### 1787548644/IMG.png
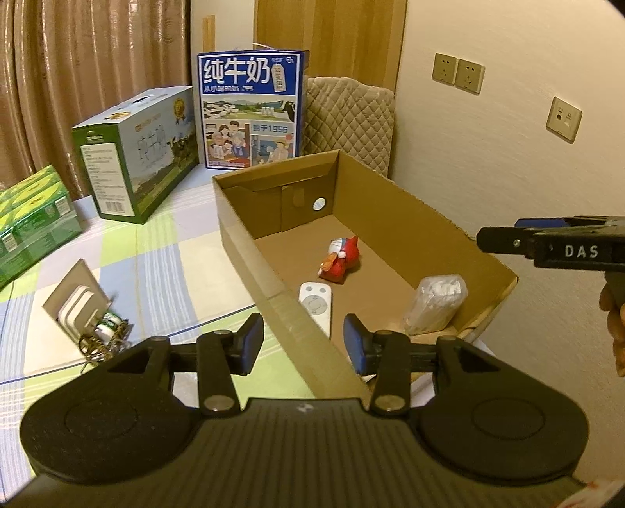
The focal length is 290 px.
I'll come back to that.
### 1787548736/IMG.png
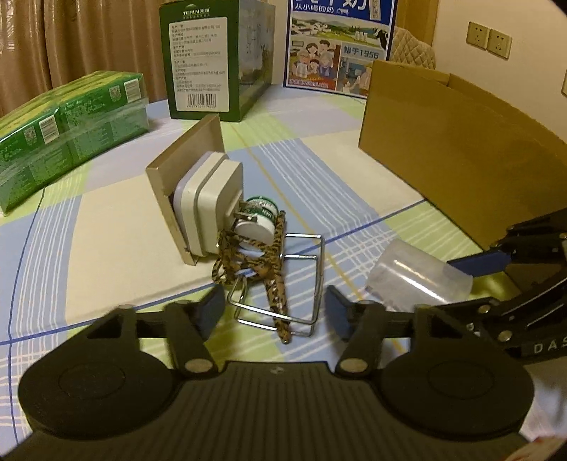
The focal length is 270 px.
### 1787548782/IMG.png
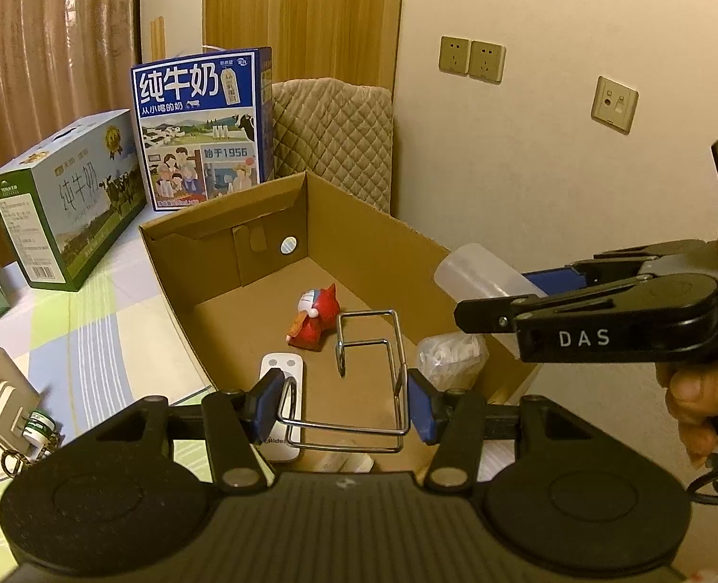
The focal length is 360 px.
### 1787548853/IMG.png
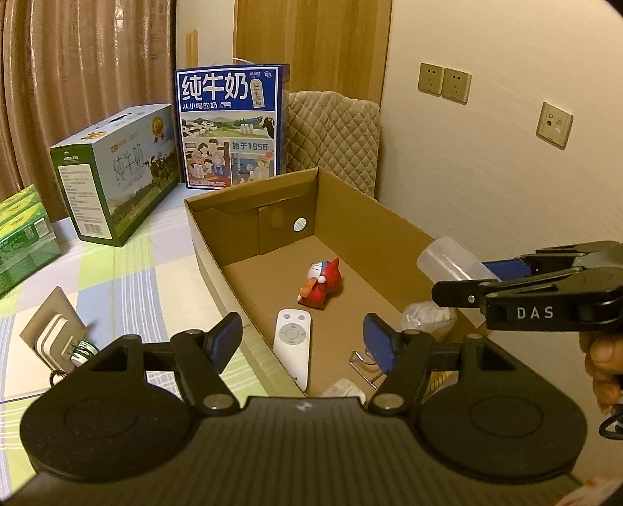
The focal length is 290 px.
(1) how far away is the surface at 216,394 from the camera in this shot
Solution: 6.2 centimeters.
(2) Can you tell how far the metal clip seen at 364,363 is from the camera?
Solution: Around 31.4 centimeters.
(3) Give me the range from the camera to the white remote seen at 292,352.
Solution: 31.1 centimeters or so.
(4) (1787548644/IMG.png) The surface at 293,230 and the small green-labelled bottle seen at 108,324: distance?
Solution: I'd say 32.5 centimeters.
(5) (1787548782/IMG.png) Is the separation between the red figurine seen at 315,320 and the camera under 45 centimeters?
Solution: Yep.
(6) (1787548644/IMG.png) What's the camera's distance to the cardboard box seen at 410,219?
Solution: I'd estimate 36.8 centimeters.
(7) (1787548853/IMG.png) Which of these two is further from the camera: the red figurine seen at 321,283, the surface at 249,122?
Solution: Probably the surface at 249,122.
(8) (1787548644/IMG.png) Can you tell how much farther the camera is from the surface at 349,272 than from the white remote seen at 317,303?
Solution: About 6.2 centimeters.
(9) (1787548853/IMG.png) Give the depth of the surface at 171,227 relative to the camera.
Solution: Maybe 51.3 centimeters.
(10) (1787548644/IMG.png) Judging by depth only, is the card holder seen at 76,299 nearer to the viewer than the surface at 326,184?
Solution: Yep.
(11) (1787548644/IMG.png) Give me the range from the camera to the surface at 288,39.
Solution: Depth: 57.8 centimeters.
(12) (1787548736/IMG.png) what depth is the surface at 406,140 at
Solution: It's roughly 26.6 centimeters from the lens.
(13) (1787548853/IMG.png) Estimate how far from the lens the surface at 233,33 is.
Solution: Around 51.5 centimeters.
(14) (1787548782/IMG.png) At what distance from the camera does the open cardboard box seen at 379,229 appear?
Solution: About 35.1 centimeters.
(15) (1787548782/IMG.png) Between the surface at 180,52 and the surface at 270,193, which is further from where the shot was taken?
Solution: The surface at 180,52 is further.
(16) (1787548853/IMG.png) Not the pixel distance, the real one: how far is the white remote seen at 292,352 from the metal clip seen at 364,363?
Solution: It comes to 8.5 centimeters.
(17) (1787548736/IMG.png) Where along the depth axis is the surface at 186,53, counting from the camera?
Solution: The camera is 31.1 centimeters from the surface at 186,53.
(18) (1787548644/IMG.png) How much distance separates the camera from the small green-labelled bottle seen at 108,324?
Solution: It's about 29.1 centimeters away.
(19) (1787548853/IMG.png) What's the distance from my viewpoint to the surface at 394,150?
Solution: Estimated at 88.5 centimeters.
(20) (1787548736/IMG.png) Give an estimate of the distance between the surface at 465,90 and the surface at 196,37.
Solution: Best guess: 43.4 centimeters.
